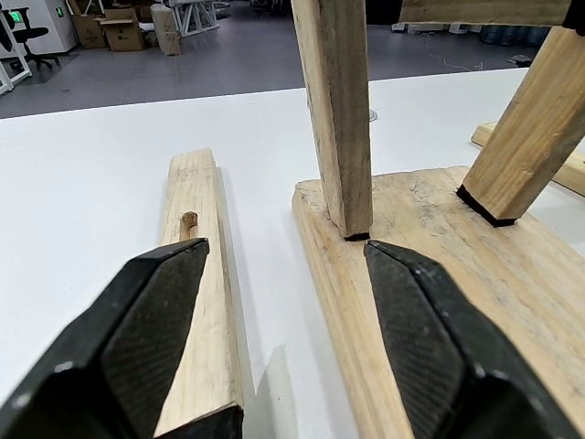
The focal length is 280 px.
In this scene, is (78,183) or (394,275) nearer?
(394,275)

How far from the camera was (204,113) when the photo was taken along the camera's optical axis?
0.358 m

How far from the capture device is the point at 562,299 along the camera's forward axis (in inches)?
5.18

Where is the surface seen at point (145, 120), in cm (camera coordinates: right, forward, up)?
(-18.2, 33.9, 14.0)

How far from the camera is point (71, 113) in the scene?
34.9cm

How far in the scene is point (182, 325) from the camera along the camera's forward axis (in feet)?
0.256

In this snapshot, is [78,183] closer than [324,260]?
No

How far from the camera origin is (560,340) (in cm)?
11.7

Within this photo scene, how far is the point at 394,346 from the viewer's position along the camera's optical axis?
2.93 inches

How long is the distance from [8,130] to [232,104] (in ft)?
0.861

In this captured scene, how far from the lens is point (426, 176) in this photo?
0.687 feet

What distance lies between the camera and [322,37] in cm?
9.9

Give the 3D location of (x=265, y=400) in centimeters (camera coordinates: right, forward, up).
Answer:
(-1.2, 12.0, -7.1)

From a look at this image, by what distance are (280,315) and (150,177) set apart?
180 millimetres

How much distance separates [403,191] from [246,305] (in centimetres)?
13.1

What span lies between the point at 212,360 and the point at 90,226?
15.3cm

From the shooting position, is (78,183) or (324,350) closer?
(324,350)
